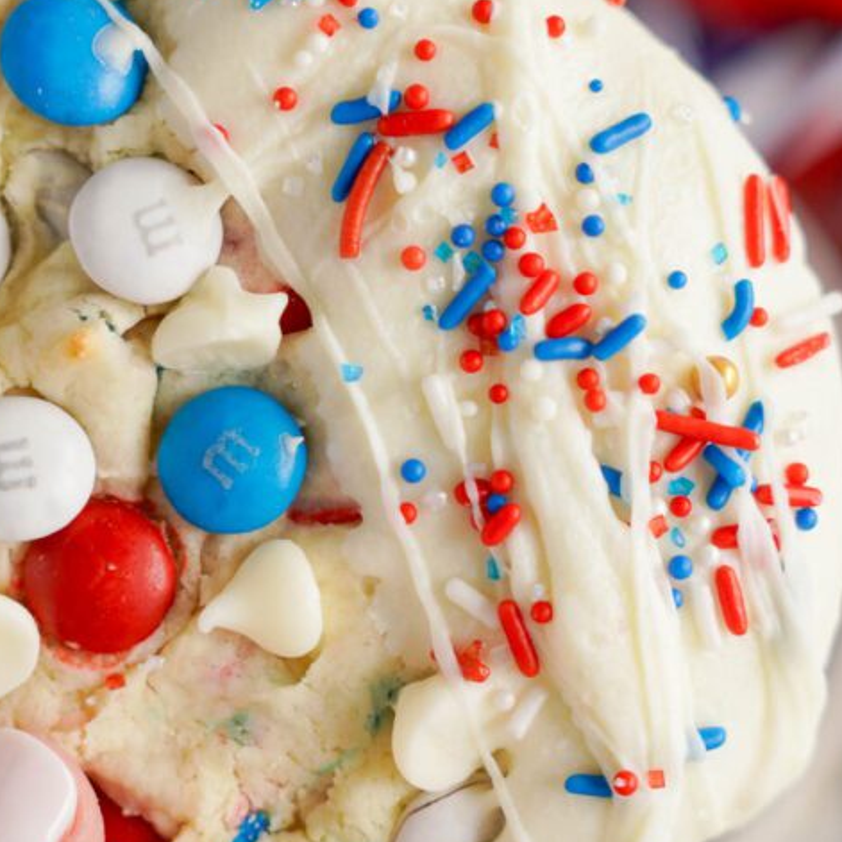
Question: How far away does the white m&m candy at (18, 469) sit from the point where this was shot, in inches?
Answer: 9.4 in

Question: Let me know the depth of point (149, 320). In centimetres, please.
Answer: 24.5 cm

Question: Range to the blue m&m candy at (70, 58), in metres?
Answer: 0.240 m

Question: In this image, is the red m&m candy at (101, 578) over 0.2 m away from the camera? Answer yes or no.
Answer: yes

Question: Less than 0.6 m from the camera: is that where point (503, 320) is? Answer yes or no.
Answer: yes

